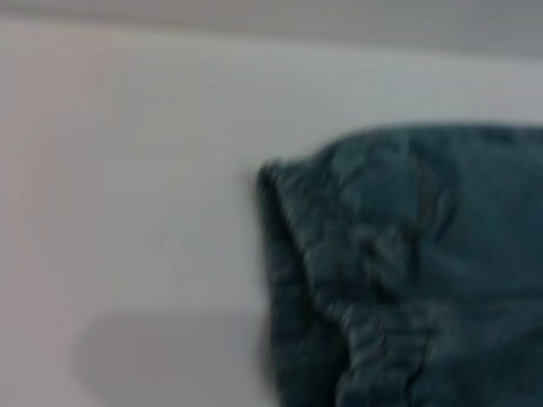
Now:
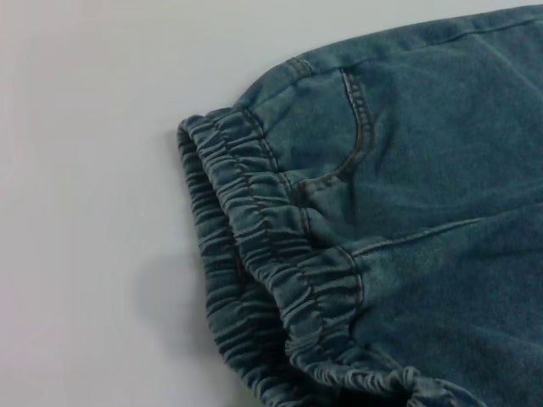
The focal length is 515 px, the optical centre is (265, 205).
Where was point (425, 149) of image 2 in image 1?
[482, 231]
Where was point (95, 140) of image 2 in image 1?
[182, 169]
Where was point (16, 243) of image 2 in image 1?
[99, 247]
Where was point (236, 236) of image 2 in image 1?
[309, 274]
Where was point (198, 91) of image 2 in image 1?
[278, 143]
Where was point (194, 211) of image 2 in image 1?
[267, 247]
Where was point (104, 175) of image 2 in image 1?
[187, 201]
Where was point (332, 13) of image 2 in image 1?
[399, 101]
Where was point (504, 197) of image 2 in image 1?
out of view
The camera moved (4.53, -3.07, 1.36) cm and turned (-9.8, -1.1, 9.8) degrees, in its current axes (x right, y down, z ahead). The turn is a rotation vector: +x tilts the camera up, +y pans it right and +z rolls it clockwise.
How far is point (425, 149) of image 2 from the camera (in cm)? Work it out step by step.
In image 1: (482, 231)
Lens distortion: small
With the camera's turn undone = (482, 231) rotated by (9.8, 1.1, -9.8) degrees = (490, 104)
Disparity in x = 490 - 425 = 65 px
Pixels from centre = 490 - 265 = 225 px
Depth = (focal length * move right - pixels from centre * move ahead) / disparity = (515 * 4.53 - 225 * 1.36) / 65 = (2332.95 - 306) / 65 = 2026.95 / 65 = 31.2 cm
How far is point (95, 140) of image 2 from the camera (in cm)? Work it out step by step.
In image 1: (182, 169)
Lens distortion: small
With the camera's turn undone = (182, 169) rotated by (9.8, 1.1, -9.8) degrees = (178, 94)
Disparity in x = 178 - 95 = 83 px
Pixels from centre = 178 - 265 = -87 px
Depth = (focal length * move right - pixels from centre * move ahead) / disparity = (515 * 4.53 - (-87) * 1.36) / 83 = (2332.95 - (-118.32)) / 83 = 2451.27 / 83 = 29.5 cm
